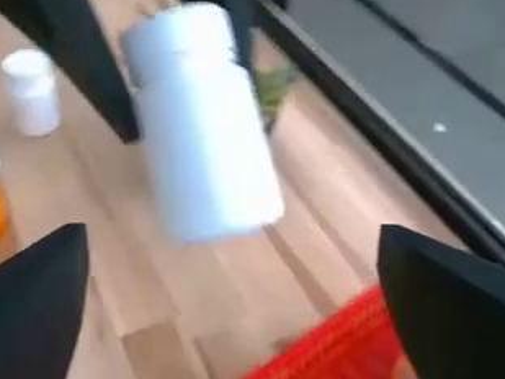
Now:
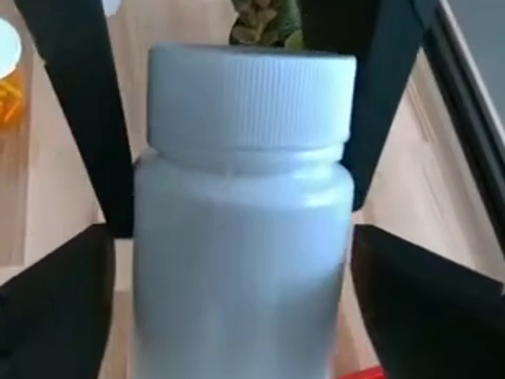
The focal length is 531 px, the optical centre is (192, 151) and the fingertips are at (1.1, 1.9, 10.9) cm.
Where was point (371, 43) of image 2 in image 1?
[225, 0]
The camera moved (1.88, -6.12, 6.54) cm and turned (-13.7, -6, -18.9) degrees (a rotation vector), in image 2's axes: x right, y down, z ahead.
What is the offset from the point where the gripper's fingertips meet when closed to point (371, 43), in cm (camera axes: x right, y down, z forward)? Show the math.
In image 1: (225, 0)
Lens distortion: small
Without the rotation = (225, 0) rotated by (13.7, 6, 18.9) degrees = (363, -120)
Shift in y = -120 - 43 = -163 px
Pixels from centre = -120 - 151 = -271 px
Depth = (focal length · move down - pixels from centre · move ahead) / shift = (531 · (-6.12) - (-271) · 6.54) / (-163) = (-3249.72 - (-1772.34)) / (-163) = -1477.38 / (-163) = 9.1 cm
Right of the camera = (x - centre x) · depth / focal length = (371 - 192) · 9.1 / 531 = 3.1 cm
Down from the camera = (y - centre y) · depth / focal length = (43 - 151) · 9.1 / 531 = -1.9 cm
From the fingertips = (right, down, depth) - fingertips = (3.1, -1.9, 9.1) - (1.1, 1.9, 10.9) = (2.0, -3.8, -1.8) cm
Between the fingers? no
